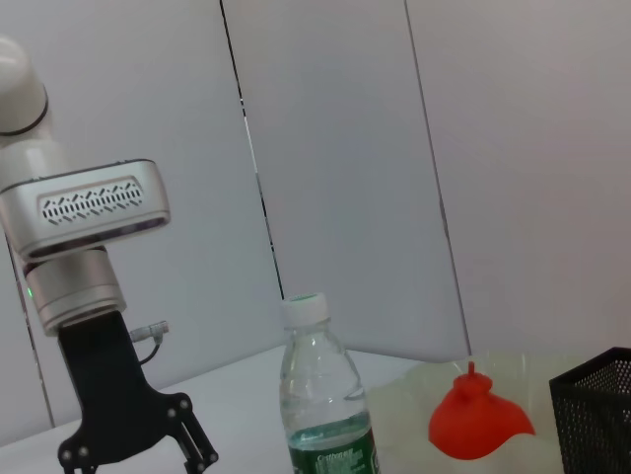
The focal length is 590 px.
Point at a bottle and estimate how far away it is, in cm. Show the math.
Pixel: (321, 399)
Endpoints: (279, 396), (360, 381)
Size in the image = √((360 − 279)² + (396 − 381)²) = 82 px
Physical size ≈ 5.6 cm
Depth = focal length × physical size / size in the image = 590 × 5.6 / 82 = 40.3 cm
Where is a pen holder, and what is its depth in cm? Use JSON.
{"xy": [598, 414], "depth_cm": 33.1}
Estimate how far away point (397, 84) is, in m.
0.736
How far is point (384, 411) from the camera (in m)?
0.543
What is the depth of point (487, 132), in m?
0.649
